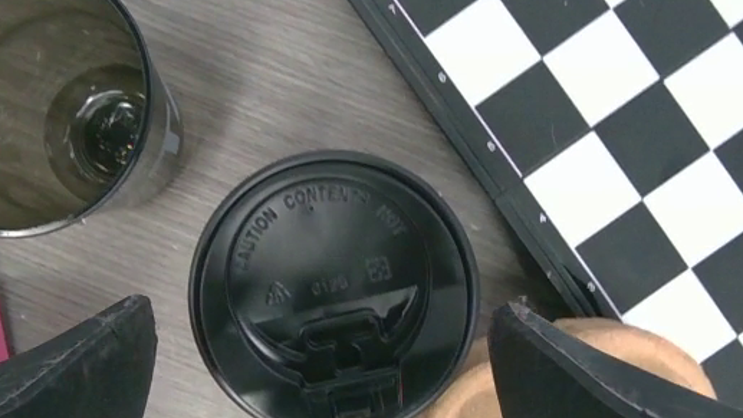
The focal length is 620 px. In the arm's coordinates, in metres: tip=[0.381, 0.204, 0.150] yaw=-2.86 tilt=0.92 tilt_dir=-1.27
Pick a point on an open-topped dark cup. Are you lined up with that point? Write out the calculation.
Open-topped dark cup: pixel (17, 89)
Spot straight below the gripper: (324, 309)
Error right in the image ≈ -0.124 m
Error up in the image ≈ 0.083 m
Image right, in the arm's axes = (cos(yaw), sin(yaw)) = (cos(-2.86), sin(-2.86)) = (-0.961, -0.278)
Image up, in the arm's axes = (-sin(yaw), cos(yaw)) = (0.278, -0.961)
Move = error right × image right + error up × image up = -0.124 × (-0.961, -0.278) + 0.083 × (0.278, -0.961) = (0.142, -0.045) m
New position = tip + move = (0.381, 0.204) + (0.142, -0.045) = (0.523, 0.159) m
Distance to move = √(0.142² + (-0.045)²) = 0.149 m
Lined up (within 0.02 m)? 0.149 ≥ 0.02, so no
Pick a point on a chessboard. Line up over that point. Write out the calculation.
Chessboard: pixel (666, 75)
Spot straight below the gripper: (324, 309)
Error right in the image ≈ 0.141 m
Error up in the image ≈ 0.094 m
Image right, in the arm's axes = (cos(yaw), sin(yaw)) = (cos(-2.86), sin(-2.86)) = (-0.961, -0.278)
Image up, in the arm's axes = (-sin(yaw), cos(yaw)) = (0.278, -0.961)
Move = error right × image right + error up × image up = 0.141 × (-0.961, -0.278) + 0.094 × (0.278, -0.961) = (-0.109, -0.130) m
New position = tip + move = (0.381, 0.204) + (-0.109, -0.130) = (0.272, 0.074) m
Distance to move = √((-0.109)² + (-0.130)²) = 0.170 m
Lined up before moving (within 0.02 m)? 0.170 ≥ 0.02, so no
